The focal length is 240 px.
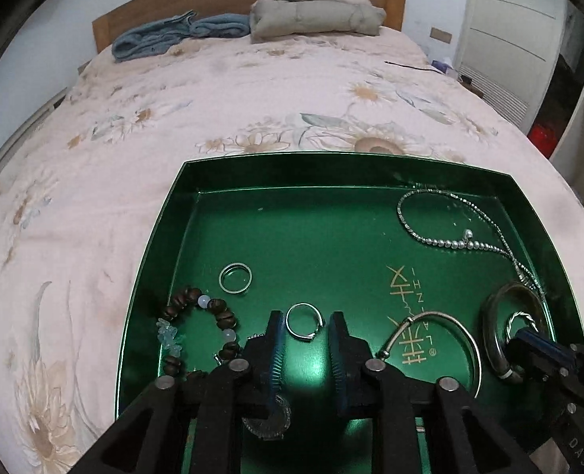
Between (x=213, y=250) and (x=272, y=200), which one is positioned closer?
(x=213, y=250)

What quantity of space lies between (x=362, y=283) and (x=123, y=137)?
0.36m

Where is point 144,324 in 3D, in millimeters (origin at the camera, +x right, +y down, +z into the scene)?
(-80, 45, 107)

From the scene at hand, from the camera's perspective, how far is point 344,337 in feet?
0.31

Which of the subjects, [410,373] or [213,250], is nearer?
[410,373]

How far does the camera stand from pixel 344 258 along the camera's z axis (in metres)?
0.15

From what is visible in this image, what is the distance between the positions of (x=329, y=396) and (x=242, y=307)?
6.8 cm

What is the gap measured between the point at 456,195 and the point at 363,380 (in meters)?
0.19

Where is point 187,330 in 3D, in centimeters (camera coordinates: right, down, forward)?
(-6.0, 5.2, 12.2)

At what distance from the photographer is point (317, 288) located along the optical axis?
13.8 centimetres

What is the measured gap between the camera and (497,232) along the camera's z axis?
0.16 meters

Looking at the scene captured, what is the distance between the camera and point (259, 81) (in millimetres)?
374

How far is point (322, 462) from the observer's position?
0.260 feet

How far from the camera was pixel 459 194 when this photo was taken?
185mm

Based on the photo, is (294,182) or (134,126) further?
(134,126)

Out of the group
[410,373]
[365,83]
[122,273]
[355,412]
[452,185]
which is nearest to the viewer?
[355,412]

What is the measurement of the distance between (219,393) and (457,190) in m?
0.23

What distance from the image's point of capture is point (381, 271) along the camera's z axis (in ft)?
0.47

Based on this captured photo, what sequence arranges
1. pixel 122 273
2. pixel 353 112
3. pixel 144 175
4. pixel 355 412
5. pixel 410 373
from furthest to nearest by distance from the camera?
pixel 353 112
pixel 144 175
pixel 122 273
pixel 410 373
pixel 355 412

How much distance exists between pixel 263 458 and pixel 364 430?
2.06 inches

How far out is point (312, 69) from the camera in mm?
422

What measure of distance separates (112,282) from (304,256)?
13.7cm

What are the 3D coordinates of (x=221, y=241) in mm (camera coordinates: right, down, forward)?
(-47, 3, 161)
